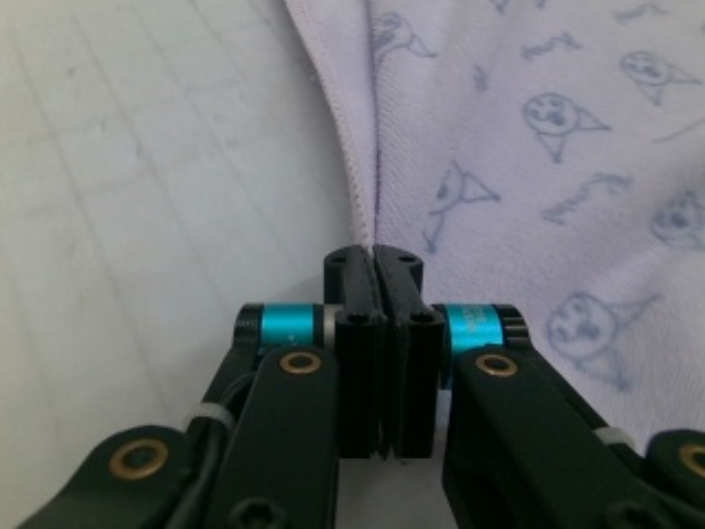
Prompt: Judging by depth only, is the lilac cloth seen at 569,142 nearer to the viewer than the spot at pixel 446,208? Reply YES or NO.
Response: NO

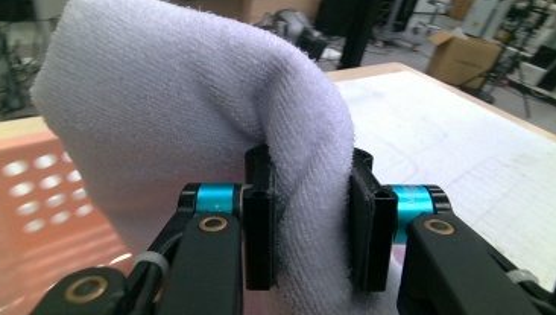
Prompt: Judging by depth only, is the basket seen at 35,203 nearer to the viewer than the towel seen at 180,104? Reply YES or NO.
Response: NO

